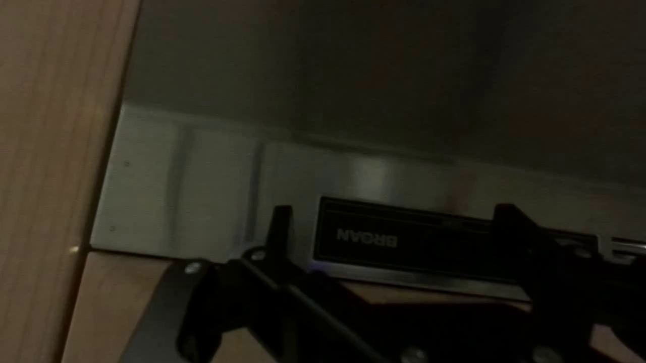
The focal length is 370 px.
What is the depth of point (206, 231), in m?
0.166
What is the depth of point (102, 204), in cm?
16.2
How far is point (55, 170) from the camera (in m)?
0.164
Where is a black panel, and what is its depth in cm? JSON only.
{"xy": [403, 237], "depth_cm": 17.8}
